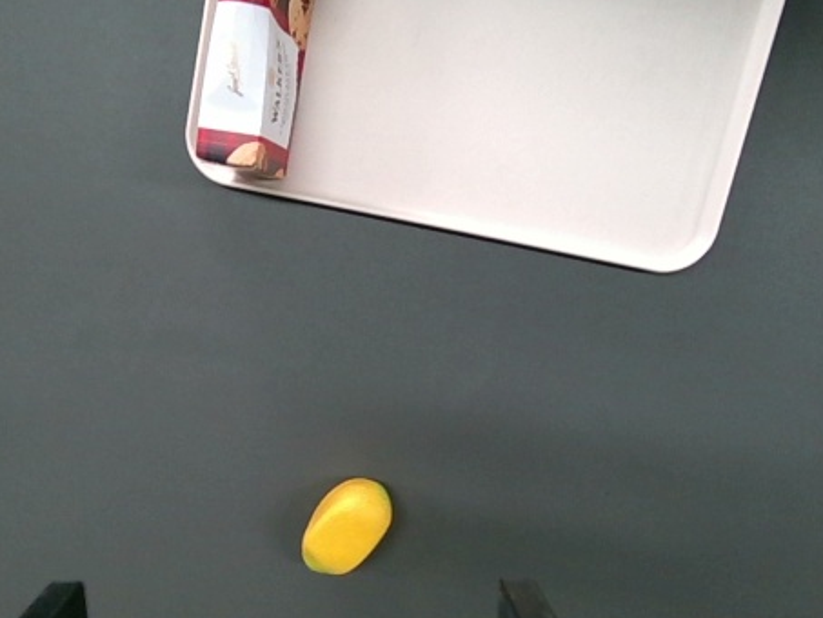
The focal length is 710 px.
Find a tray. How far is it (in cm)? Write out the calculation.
Position in the image: (535, 79)
Edges: (317, 9), (754, 96)
Apparent size = √((754 - 317)² + (96 - 9)²) = 446 px
True size ≈ 30.0 cm
Depth = focal length × true size / apparent size = 710 × 30.0 / 446 = 47.8 cm
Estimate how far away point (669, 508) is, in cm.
52.8
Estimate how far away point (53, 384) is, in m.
0.556
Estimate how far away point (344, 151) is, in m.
0.501
